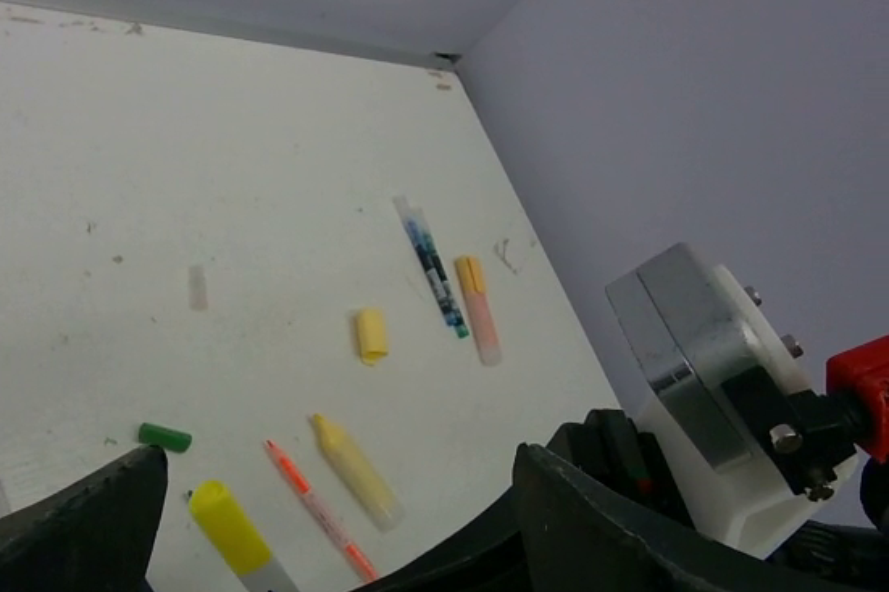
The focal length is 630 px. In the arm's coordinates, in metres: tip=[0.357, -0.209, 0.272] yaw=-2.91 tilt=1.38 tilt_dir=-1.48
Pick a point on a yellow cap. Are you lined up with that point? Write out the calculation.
Yellow cap: pixel (217, 510)
Going straight down, the gripper lands at: (249, 501)
Gap right in the picture ≈ -0.010 m
Gap up in the picture ≈ -0.005 m
Picture right, in the arm's axes = (cos(yaw), sin(yaw)) = (cos(-2.91), sin(-2.91)) = (-0.973, -0.230)
Picture up, in the arm's axes = (-sin(yaw), cos(yaw)) = (0.230, -0.973)
Move = gap right * picture right + gap up * picture up = -0.010 * (-0.973, -0.230) + (-0.005) * (0.230, -0.973) = (0.009, 0.007) m
Target = tip + move = (0.357, -0.209) + (0.009, 0.007) = (0.366, -0.202) m
Length of the move = sqrt(0.009^2 + 0.007^2) = 0.011 m
Lined up (within 0.02 m)? 0.011 < 0.02, so yes
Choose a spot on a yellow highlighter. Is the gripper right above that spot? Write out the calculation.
Yellow highlighter: pixel (346, 457)
Going straight down, the gripper lands at: (249, 501)
Gap right in the picture ≈ 0.166 m
Gap up in the picture ≈ 0.103 m
Picture right, in the arm's axes = (cos(yaw), sin(yaw)) = (cos(-2.91), sin(-2.91)) = (-0.973, -0.230)
Picture up, in the arm's axes = (-sin(yaw), cos(yaw)) = (0.230, -0.973)
Move = gap right * picture right + gap up * picture up = 0.166 * (-0.973, -0.230) + 0.103 * (0.230, -0.973) = (-0.138, -0.138) m
Target = tip + move = (0.357, -0.209) + (-0.138, -0.138) = (0.219, -0.347) m
Length of the move = sqrt((-0.138)^2 + (-0.138)^2) = 0.195 m
Lined up (within 0.02 m)? 0.195 >= 0.02, so no
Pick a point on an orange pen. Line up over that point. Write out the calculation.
Orange pen: pixel (317, 507)
Going straight down, the gripper lands at: (249, 501)
Gap right in the picture ≈ 0.146 m
Gap up in the picture ≈ 0.064 m
Picture right, in the arm's axes = (cos(yaw), sin(yaw)) = (cos(-2.91), sin(-2.91)) = (-0.973, -0.230)
Picture up, in the arm's axes = (-sin(yaw), cos(yaw)) = (0.230, -0.973)
Move = gap right * picture right + gap up * picture up = 0.146 * (-0.973, -0.230) + 0.064 * (0.230, -0.973) = (-0.127, -0.096) m
Target = tip + move = (0.357, -0.209) + (-0.127, -0.096) = (0.230, -0.305) m
Length of the move = sqrt((-0.127)^2 + (-0.096)^2) = 0.159 m
Lined up to begin with (within 0.02 m)? 0.159 >= 0.02, so no
